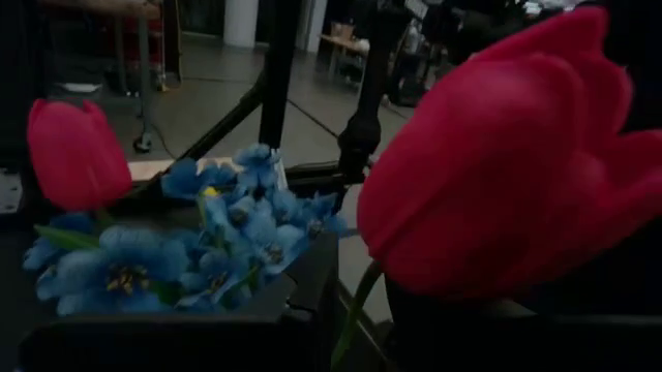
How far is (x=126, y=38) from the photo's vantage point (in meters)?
3.014

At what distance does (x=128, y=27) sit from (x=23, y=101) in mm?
3197

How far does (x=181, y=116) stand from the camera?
131.48 inches

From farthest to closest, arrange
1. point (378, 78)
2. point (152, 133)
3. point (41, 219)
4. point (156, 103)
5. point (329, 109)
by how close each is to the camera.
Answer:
point (329, 109)
point (156, 103)
point (152, 133)
point (378, 78)
point (41, 219)

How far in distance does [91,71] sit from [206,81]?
176.0cm

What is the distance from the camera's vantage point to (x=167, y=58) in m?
4.228

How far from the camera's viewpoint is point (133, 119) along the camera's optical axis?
9.960ft

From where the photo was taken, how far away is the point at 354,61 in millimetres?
5414

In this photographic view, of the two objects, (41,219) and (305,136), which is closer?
(41,219)

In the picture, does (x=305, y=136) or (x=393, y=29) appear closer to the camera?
(x=393, y=29)

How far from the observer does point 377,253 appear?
0.223 ft

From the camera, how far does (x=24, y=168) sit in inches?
18.45

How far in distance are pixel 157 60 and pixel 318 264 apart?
4.554 metres

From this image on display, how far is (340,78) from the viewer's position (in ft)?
18.748

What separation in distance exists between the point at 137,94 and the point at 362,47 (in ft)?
10.206

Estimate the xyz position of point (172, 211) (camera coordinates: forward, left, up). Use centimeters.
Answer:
(60.0, 28.9, -4.0)

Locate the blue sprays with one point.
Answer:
(208,243)

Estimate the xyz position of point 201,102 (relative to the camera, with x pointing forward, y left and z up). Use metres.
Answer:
(3.818, 1.509, 0.987)
